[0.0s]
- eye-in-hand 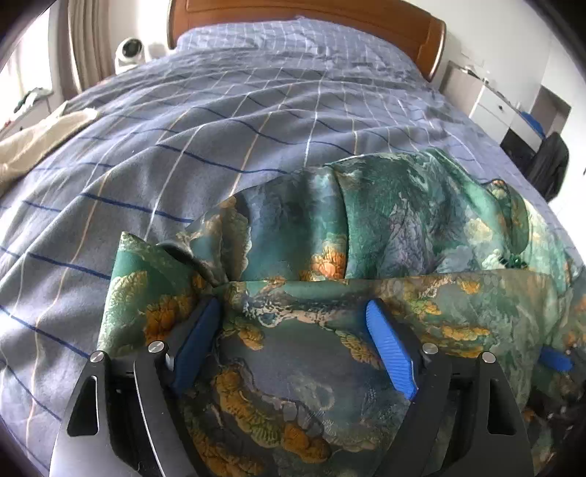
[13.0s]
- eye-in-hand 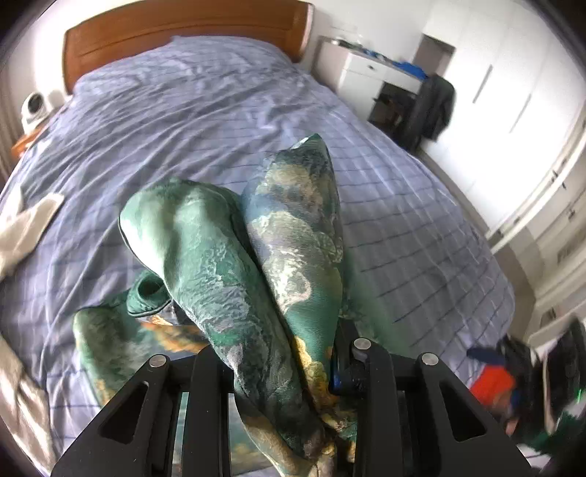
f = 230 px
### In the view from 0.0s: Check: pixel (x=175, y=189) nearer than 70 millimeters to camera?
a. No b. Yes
a.

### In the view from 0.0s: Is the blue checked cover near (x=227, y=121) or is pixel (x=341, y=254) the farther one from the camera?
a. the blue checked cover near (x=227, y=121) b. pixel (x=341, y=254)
a.

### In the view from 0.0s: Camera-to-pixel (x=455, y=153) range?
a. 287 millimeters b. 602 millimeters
a.

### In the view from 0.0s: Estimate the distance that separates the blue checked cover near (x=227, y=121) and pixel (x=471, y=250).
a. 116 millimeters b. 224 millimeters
b.

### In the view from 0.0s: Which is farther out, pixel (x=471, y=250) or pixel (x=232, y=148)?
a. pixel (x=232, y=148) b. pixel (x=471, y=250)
a.

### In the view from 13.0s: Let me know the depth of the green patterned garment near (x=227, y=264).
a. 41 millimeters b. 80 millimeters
b.

